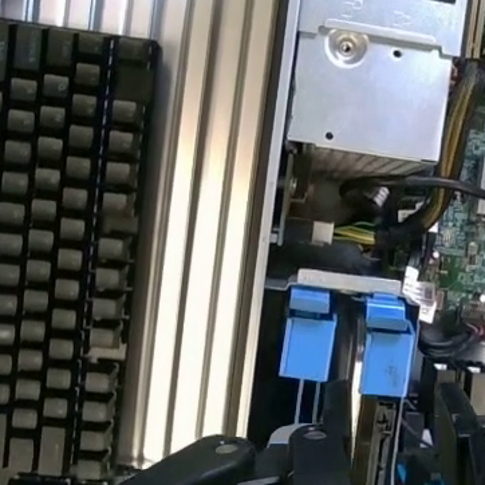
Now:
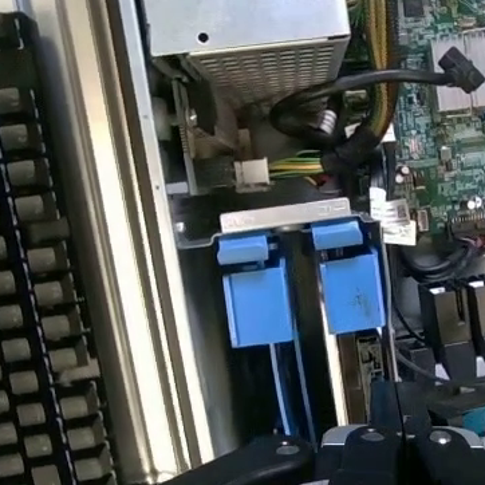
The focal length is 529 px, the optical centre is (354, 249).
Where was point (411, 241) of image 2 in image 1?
[429, 319]
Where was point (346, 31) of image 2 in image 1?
[436, 158]
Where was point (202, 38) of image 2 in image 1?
[328, 136]
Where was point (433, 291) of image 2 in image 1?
[437, 366]
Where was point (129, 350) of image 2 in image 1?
[154, 344]
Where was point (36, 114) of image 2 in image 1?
[142, 126]
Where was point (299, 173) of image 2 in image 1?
[355, 241]
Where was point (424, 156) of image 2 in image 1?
[453, 245]
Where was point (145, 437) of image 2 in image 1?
[142, 425]
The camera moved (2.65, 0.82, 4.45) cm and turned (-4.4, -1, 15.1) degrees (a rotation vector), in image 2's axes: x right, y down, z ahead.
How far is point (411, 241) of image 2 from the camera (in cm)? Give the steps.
Match in image 1: (429, 319)
Lens distortion: small
With the camera's turn undone = (429, 319) rotated by (4.4, 1, -15.1) degrees = (448, 256)
Disparity in x = 448 - 411 = 37 px
Pixels from centre = 448 - 354 = 94 px
Depth = (focal length * move right - pixels from centre * move ahead) / disparity = (529 * 2.65 - 94 * 4.45) / 37 = (1401.85 - 418.3) / 37 = 983.55 / 37 = 26.6 cm
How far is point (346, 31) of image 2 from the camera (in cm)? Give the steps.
Match in image 1: (436, 158)
Lens distortion: small
With the camera's turn undone = (436, 158) rotated by (4.4, 1, -15.1) degrees = (414, 96)
Disparity in x = 414 - 346 = 68 px
Pixels from centre = 414 - 354 = 60 px
Depth = (focal length * move right - pixels from centre * move ahead) / disparity = (529 * 2.65 - 60 * 4.45) / 68 = (1401.85 - 267) / 68 = 1134.85 / 68 = 16.7 cm
